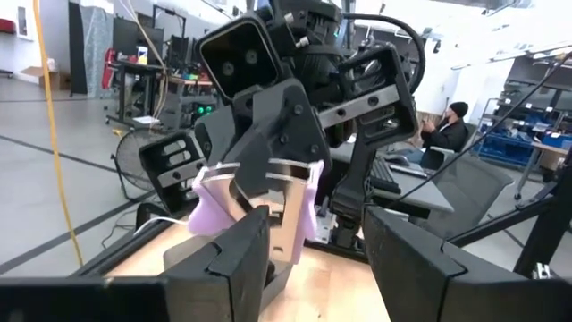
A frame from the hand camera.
the remover near <213, 207> left/right of gripper: Left
